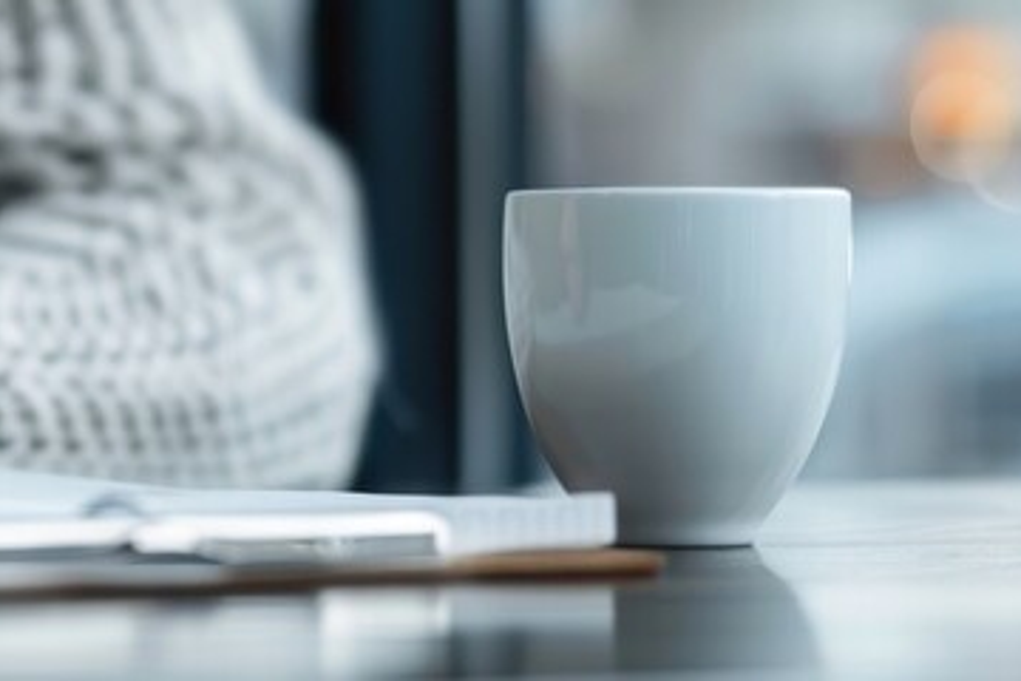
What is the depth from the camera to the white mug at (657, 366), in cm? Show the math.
Edges: (677, 186), (677, 546)
Actual span across the view ≈ 9.0 cm
Span in the image = 546 - 186 = 360 px
Focal length ≈ 3090 px
Depth = focal length · actual span / span in the image = 3090 · 9.0 / 360 = 77.2 cm
